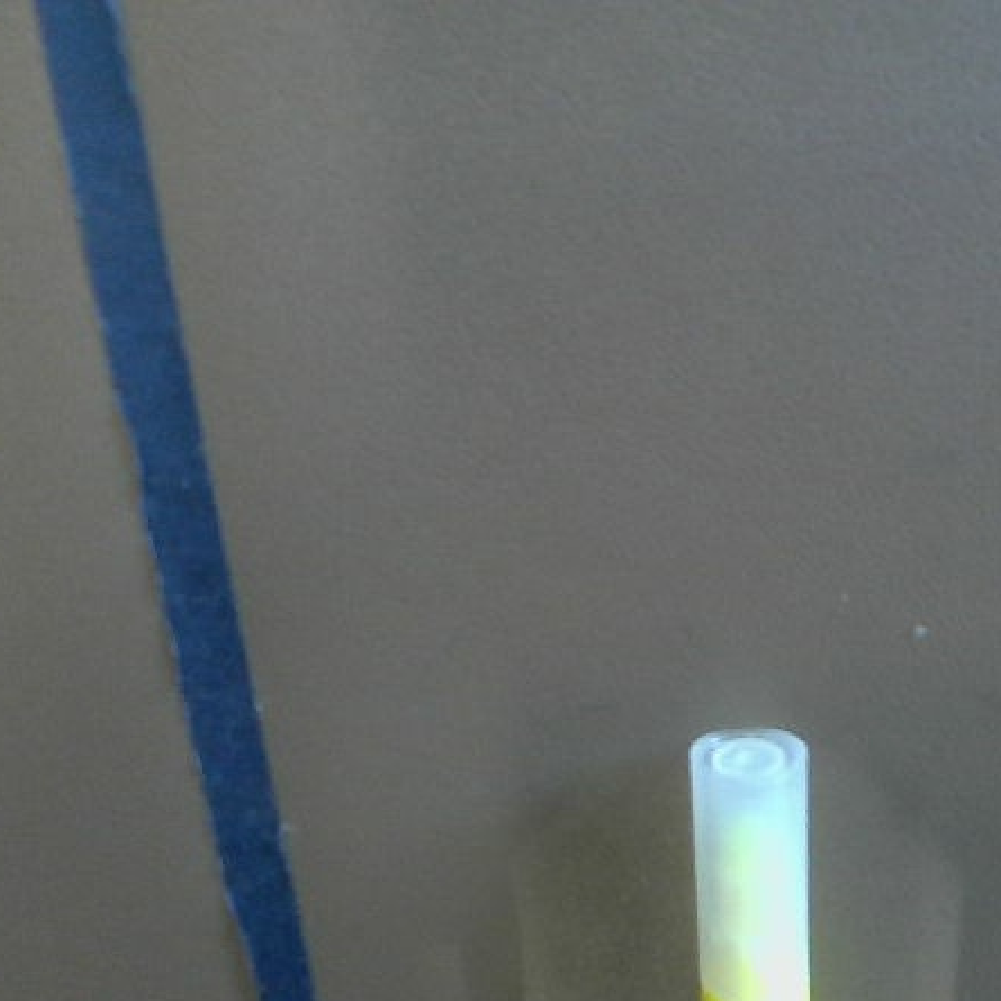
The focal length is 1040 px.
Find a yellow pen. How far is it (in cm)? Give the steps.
Location: (747, 903)
Edges: (695, 905), (807, 904)
Size in the image = √((807 - 695)² + (905 - 904)²) = 112 px
Actual size ≈ 1.6 cm
Depth = focal length · actual size / size in the image = 1040 · 1.6 / 112 = 14.9 cm
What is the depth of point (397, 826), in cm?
14.9
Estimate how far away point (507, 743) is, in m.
0.146
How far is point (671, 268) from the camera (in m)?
0.129
